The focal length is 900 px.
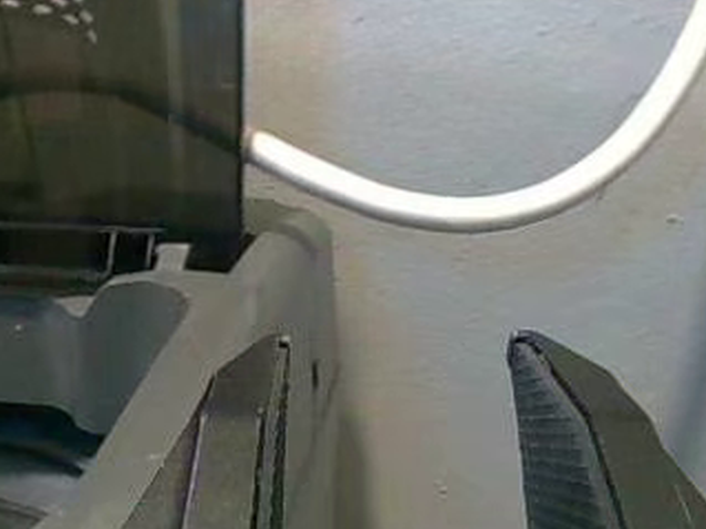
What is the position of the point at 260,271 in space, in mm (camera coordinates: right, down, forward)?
(-40, 3, 390)

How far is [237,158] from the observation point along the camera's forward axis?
439mm

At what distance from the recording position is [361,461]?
1.919ft

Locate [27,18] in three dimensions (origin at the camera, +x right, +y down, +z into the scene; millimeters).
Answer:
(-161, -122, 433)

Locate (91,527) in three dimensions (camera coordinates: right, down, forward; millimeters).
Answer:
(-62, 62, 211)

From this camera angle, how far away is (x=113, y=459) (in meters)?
0.231

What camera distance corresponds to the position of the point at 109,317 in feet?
1.383

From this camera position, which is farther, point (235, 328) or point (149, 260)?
point (149, 260)

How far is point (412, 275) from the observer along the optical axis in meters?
0.548

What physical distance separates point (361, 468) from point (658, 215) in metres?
0.241

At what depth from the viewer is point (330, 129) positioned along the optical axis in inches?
20.26

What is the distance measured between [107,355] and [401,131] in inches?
8.14

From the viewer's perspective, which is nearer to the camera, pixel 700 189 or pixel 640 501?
pixel 640 501

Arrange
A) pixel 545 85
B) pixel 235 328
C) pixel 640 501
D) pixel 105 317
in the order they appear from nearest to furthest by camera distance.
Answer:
pixel 640 501
pixel 235 328
pixel 105 317
pixel 545 85

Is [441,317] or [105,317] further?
[441,317]

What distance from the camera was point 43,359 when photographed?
0.447 m

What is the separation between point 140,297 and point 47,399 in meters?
0.092

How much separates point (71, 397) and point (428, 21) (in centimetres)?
27.8

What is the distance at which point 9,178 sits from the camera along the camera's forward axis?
0.460 m

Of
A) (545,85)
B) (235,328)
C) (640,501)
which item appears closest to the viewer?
(640,501)

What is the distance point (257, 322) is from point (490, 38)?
0.771 feet

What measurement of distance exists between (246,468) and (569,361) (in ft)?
0.126

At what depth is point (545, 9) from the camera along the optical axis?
490mm
